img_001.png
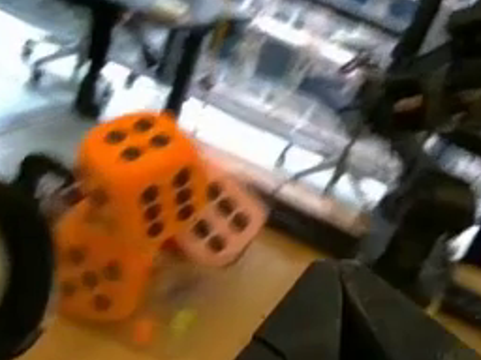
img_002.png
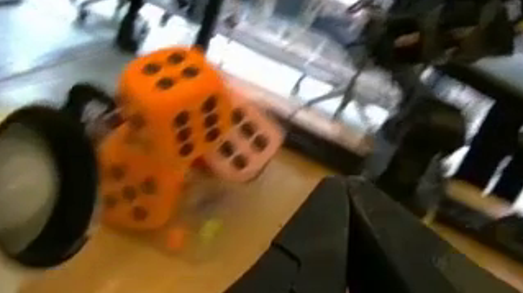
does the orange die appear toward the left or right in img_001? Left
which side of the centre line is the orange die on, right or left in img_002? Left
